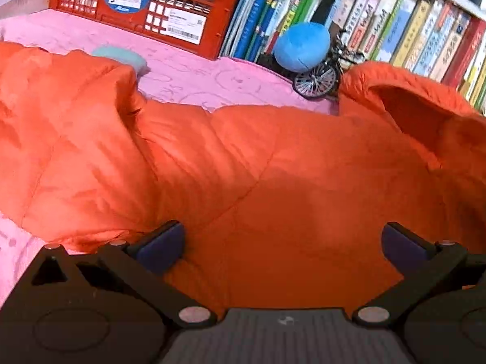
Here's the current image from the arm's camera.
Input: Can I get the width of the blue ball, in cm? Answer in a sentence.
Output: To grasp the blue ball, the gripper must open about 8.1 centimeters.
Input: which is nearer, the orange puffer jacket or the toy bicycle
Answer in a sentence.
Output: Between the toy bicycle and the orange puffer jacket, the nearer to the camera turns out to be the orange puffer jacket.
